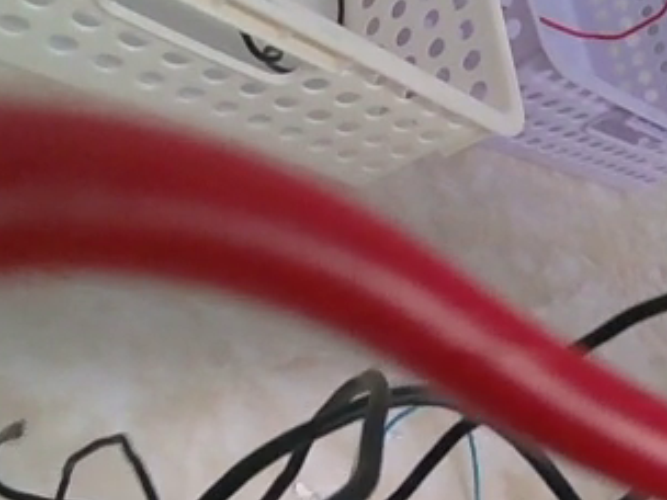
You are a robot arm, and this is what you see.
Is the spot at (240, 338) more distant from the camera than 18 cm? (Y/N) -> Y
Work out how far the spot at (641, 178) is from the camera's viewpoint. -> 56.6 cm
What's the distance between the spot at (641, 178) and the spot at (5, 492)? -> 46.1 cm
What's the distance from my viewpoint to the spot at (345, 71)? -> 28.0 cm
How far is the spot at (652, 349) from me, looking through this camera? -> 53.5 cm
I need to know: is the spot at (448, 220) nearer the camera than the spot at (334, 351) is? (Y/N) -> N
